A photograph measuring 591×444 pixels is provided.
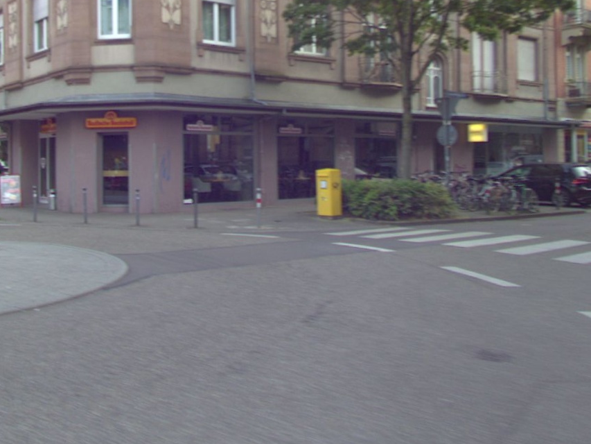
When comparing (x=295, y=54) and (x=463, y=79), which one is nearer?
(x=295, y=54)

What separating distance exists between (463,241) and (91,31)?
39.7 ft

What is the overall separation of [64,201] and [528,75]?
23.9 metres

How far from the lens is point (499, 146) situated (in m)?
38.0

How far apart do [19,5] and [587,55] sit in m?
29.0

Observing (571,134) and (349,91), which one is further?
(571,134)

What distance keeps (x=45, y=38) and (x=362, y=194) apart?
11.5 m

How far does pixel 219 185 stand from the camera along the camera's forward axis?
83.2ft

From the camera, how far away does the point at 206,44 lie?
21231mm

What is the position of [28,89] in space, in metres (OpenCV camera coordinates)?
(-8.93, -4.26, 21.92)

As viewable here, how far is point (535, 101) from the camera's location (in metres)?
34.6

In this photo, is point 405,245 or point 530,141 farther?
point 530,141

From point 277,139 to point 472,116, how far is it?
9571mm

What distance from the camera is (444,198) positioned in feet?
64.0

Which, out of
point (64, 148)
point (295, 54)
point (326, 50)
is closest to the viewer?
point (64, 148)

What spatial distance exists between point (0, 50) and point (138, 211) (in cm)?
974

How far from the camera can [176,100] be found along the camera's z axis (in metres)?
20.2

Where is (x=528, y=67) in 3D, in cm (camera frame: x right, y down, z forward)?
(1089, -718, 3470)

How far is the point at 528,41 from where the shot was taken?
34687mm

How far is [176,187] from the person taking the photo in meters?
20.2

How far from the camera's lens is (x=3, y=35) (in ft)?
76.0

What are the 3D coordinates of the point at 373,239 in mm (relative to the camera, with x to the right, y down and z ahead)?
(1469, 315, 14236)

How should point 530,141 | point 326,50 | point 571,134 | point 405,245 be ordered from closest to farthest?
point 405,245, point 326,50, point 530,141, point 571,134
